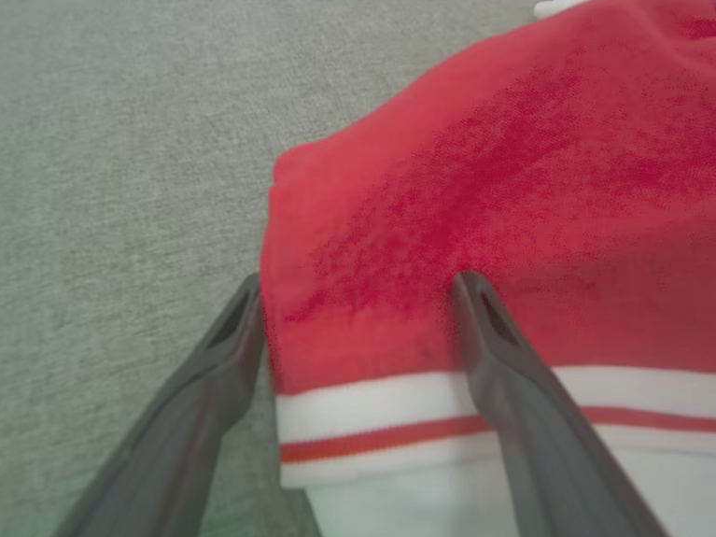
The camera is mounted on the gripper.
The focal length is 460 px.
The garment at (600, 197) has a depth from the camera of 10.7 cm.
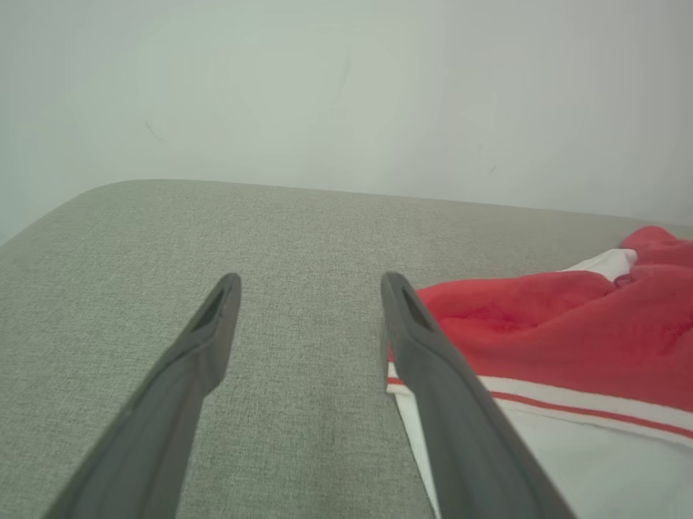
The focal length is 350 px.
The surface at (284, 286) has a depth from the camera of 25.7 cm.
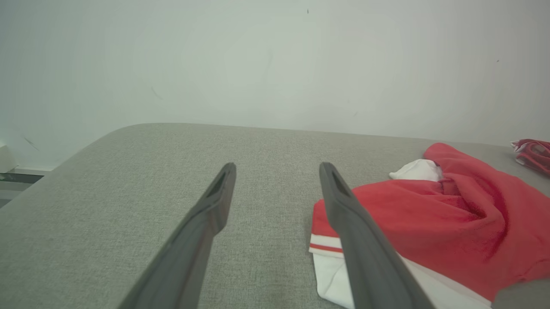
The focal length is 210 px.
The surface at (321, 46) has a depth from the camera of 52.7 cm.
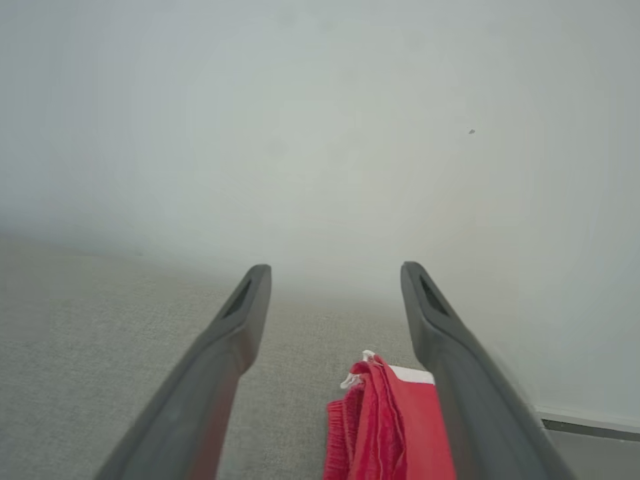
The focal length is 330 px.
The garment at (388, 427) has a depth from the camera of 20.1 cm.
